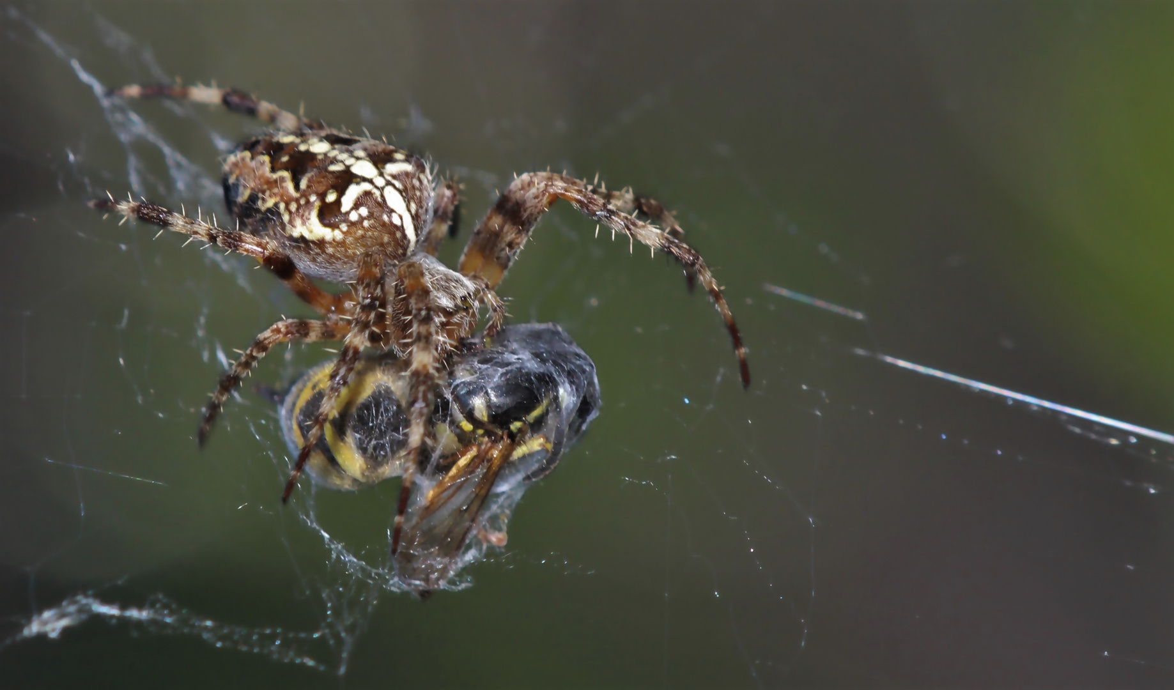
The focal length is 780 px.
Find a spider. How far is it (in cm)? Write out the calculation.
Location: (381, 250)
Endpoints: (91, 203), (729, 311)
Apparent span = sqrt((729 - 91)**2 + (311 - 203)**2) = 647 px
Physical span ~ 3.4 cm
Distance from the camera = focal length * physical span / apparent span = 780 * 3.4 / 647 = 4.1 cm
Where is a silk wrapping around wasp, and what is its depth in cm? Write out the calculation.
Location: (468, 439)
Endpoints: (318, 483), (597, 388)
Apparent span = sqrt((597 - 318)**2 + (483 - 388)**2) = 295 px
Physical span ~ 1.3 cm
Distance from the camera = focal length * physical span / apparent span = 780 * 1.3 / 295 = 3.4 cm
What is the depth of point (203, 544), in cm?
4.6
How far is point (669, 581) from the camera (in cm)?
4.1
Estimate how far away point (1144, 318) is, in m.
0.053
